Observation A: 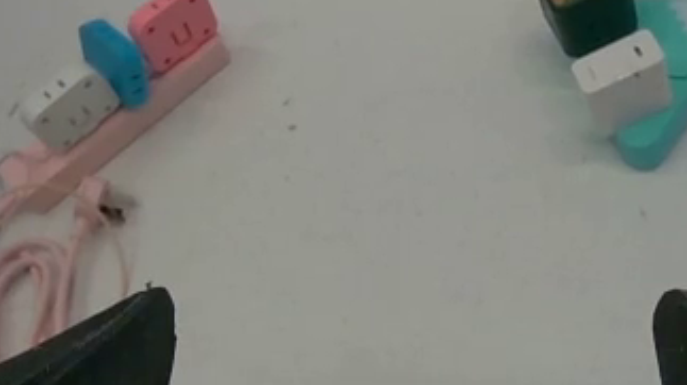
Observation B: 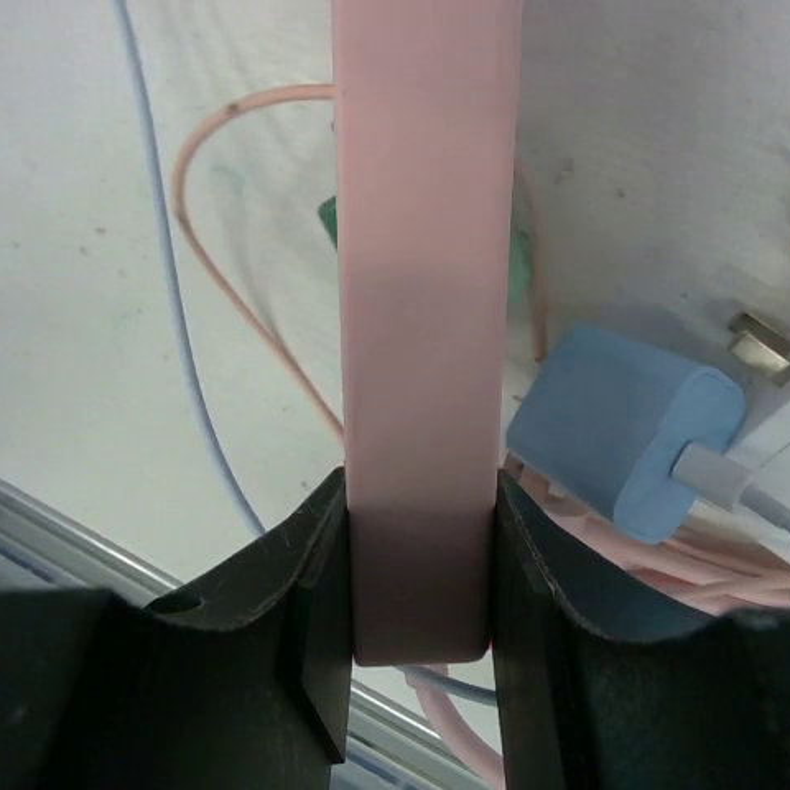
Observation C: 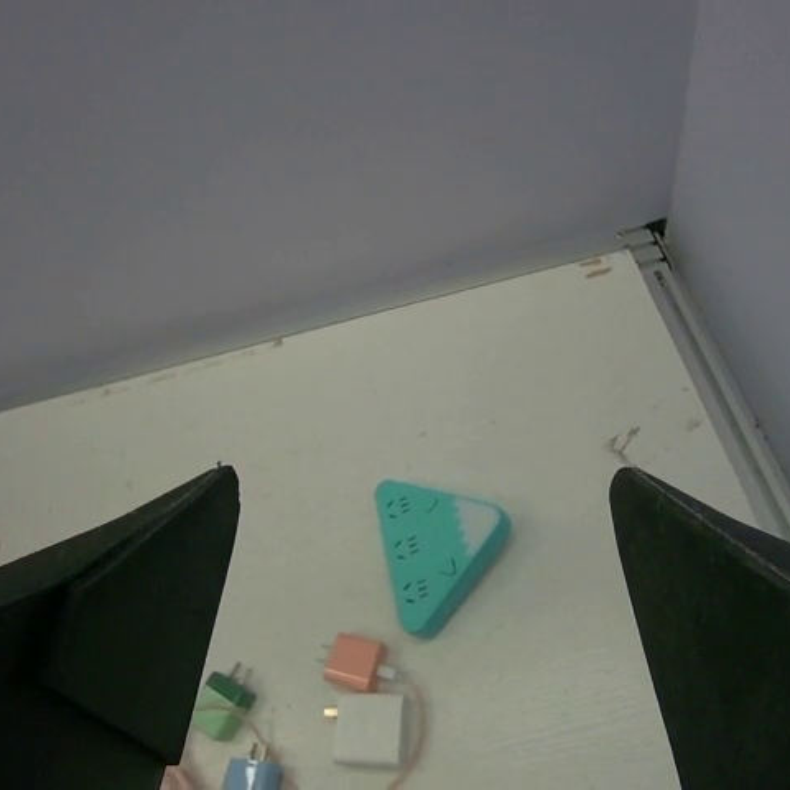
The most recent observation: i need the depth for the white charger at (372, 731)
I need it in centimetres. Estimated at 51.8 cm.
